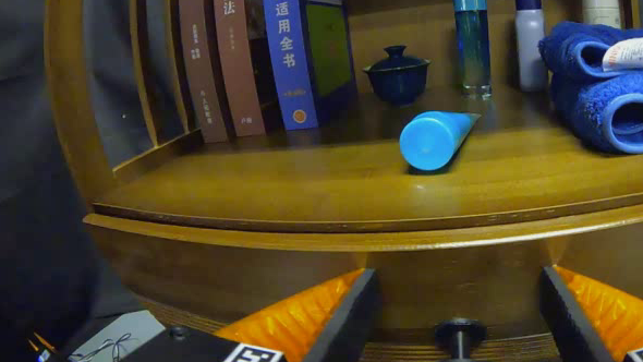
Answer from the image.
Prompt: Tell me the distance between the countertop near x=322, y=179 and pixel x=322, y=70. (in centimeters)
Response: Roughly 22 cm.

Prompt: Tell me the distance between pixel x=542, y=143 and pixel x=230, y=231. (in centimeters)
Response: Roughly 19 cm.

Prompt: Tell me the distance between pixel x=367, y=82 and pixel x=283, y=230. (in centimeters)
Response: Roughly 38 cm.

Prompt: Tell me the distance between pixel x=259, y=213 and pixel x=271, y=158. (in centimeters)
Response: Roughly 10 cm.

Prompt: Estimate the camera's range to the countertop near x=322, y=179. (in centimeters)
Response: Roughly 22 cm.

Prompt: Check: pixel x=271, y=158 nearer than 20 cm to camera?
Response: No.

